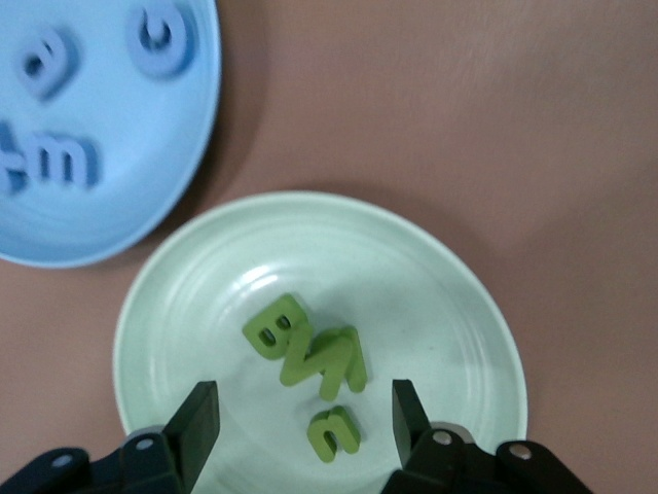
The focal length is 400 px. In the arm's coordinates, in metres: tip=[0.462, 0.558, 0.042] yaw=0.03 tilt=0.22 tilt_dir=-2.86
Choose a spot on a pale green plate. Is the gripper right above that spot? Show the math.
Pale green plate: at (362, 268)
Going straight down, the gripper lands at: (319, 365)
Error right in the image ≈ 0.019 m
Error up in the image ≈ 0.044 m
Image right, in the arm's axes = (cos(yaw), sin(yaw)) = (cos(0.03), sin(0.03)) = (1.000, 0.030)
Image up, in the arm's axes = (-sin(yaw), cos(yaw)) = (-0.030, 1.000)
Move = error right × image right + error up × image up = 0.019 × (1.000, 0.030) + 0.044 × (-0.030, 1.000) = (0.018, 0.045) m
Target = tip + move = (0.462, 0.558) + (0.018, 0.045) = (0.480, 0.603) m
Distance to move = √(0.018² + 0.045²) = 0.048 m
Lined up (within 0.02 m)? 0.048 ≥ 0.02, so no
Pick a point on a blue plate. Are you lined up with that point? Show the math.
Blue plate: at (87, 97)
Going straight down, the gripper lands at: (319, 365)
Error right in the image ≈ -0.122 m
Error up in the image ≈ 0.130 m
Image right, in the arm's axes = (cos(yaw), sin(yaw)) = (cos(0.03), sin(0.03)) = (1.000, 0.030)
Image up, in the arm's axes = (-sin(yaw), cos(yaw)) = (-0.030, 1.000)
Move = error right × image right + error up × image up = -0.122 × (1.000, 0.030) + 0.130 × (-0.030, 1.000) = (-0.126, 0.126) m
Target = tip + move = (0.462, 0.558) + (-0.126, 0.126) = (0.336, 0.684) m
Distance to move = √((-0.126)² + 0.126²) = 0.178 m
Lined up (within 0.02 m)? 0.178 ≥ 0.02, so no
